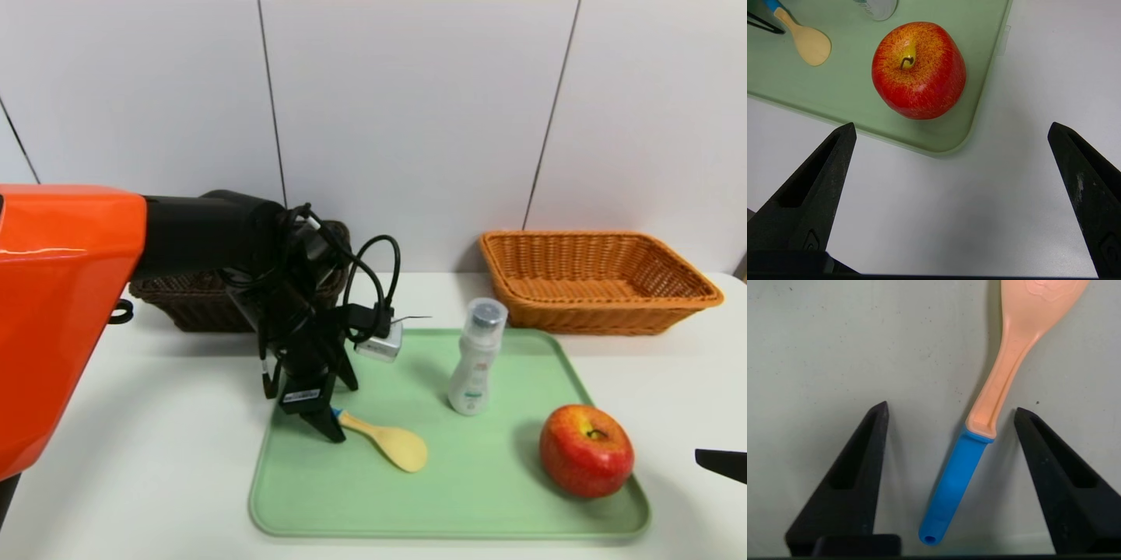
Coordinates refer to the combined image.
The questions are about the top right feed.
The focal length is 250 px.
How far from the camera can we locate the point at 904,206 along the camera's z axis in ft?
0.84

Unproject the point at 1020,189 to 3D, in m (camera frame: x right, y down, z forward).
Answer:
(0.075, 0.043, 0.222)

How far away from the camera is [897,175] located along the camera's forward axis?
262 mm

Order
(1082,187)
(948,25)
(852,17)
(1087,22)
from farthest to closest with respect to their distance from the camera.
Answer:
(852,17), (948,25), (1087,22), (1082,187)

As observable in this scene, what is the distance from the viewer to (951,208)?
0.24 meters

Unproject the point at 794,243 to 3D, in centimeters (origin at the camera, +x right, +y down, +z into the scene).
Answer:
(-3.7, 2.8, 6.6)

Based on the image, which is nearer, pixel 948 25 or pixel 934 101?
pixel 934 101

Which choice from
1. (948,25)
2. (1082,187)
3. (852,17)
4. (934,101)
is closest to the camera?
(1082,187)

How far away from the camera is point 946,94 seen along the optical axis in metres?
0.20

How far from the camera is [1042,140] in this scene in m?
0.22

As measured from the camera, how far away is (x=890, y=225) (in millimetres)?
257

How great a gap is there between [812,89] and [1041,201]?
286mm

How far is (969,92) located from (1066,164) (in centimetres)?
15.8

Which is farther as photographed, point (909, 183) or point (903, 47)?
point (909, 183)

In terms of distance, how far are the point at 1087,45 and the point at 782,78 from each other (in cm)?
35.3

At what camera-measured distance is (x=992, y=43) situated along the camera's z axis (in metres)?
0.24

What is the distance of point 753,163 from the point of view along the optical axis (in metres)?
0.33

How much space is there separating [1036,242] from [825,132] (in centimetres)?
25.1

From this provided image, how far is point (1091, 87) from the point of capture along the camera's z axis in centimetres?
21.4

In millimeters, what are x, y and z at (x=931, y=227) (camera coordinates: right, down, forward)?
(-3, 85, 243)

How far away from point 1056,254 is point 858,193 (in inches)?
7.79

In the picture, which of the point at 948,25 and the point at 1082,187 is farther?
the point at 948,25
